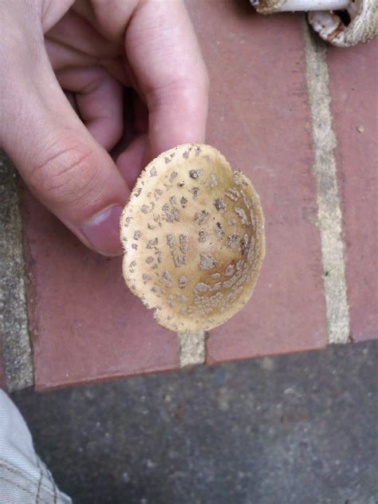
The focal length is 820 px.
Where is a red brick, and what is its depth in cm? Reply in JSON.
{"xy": [85, 313], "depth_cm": 33.0}
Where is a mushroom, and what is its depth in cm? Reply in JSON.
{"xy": [192, 239], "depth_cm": 27.4}
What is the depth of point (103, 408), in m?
0.352
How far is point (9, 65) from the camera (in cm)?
25.5
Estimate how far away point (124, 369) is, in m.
0.335
